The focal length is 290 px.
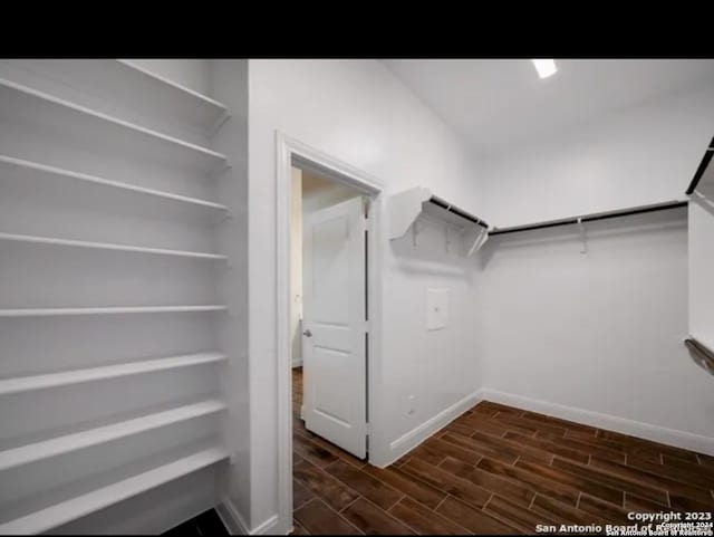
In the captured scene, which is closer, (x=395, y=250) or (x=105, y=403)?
(x=105, y=403)

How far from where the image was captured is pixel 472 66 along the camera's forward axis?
2.10m

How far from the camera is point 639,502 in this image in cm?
160

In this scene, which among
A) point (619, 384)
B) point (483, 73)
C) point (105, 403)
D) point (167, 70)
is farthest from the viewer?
point (619, 384)

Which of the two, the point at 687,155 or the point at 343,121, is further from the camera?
the point at 687,155

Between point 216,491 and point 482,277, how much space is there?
312 cm

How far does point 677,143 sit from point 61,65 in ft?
13.4

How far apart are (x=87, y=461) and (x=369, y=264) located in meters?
1.77

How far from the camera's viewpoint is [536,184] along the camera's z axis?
9.98ft

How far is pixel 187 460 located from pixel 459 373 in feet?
8.00

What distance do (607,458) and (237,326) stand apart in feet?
9.16

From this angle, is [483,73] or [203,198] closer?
[203,198]

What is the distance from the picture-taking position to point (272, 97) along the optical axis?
1488 millimetres

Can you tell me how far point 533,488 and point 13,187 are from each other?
2895 mm

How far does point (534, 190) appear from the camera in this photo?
3.05 metres

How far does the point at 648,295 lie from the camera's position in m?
2.45

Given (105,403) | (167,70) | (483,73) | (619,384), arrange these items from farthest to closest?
(619,384) → (483,73) → (167,70) → (105,403)

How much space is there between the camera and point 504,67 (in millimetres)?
2055

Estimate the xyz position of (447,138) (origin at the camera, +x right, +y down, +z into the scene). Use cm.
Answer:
(92, -131, 288)

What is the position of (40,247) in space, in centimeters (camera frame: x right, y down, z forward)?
(-131, -9, 118)

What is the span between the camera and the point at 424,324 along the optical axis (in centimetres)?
247

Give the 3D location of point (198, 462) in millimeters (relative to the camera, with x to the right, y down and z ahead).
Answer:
(-746, 911, 1340)

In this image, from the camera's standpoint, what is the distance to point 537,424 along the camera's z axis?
270 cm
